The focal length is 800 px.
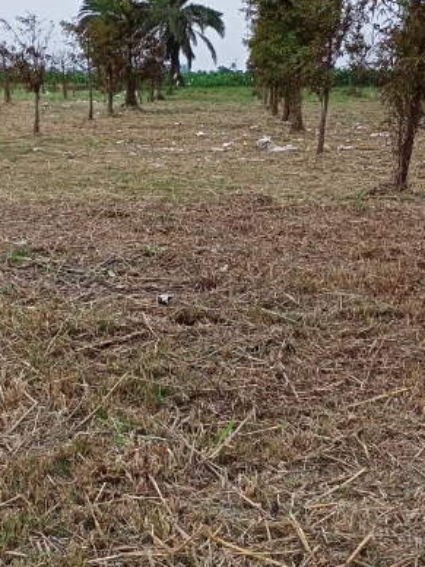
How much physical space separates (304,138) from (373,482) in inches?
757

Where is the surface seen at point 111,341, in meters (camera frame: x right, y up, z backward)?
(-0.49, -0.28, -3.87)

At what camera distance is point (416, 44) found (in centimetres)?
1047

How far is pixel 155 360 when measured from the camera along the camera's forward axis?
3690 millimetres

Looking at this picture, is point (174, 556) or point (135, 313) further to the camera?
point (135, 313)

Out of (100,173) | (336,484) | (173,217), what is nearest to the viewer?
(336,484)

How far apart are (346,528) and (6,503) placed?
1.10 meters

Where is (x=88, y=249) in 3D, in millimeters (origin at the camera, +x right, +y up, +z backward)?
(-878, 242, -5584)

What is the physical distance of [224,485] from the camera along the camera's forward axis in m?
2.83

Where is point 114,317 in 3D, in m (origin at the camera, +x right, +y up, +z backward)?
(-0.51, -0.18, -4.14)

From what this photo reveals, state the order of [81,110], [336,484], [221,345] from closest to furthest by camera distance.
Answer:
1. [336,484]
2. [221,345]
3. [81,110]

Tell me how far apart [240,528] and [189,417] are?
744mm

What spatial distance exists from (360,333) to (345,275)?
3.20 feet

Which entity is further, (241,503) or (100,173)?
(100,173)

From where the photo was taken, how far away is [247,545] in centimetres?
250

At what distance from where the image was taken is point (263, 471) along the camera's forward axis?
2.95m

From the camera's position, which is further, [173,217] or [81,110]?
[81,110]

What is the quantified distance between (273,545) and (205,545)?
21 cm

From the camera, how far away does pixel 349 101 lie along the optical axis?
126ft

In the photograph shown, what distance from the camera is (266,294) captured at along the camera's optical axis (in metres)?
4.71

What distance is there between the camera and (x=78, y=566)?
7.59ft

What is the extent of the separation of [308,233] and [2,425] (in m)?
4.03

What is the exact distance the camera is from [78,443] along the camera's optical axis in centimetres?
296
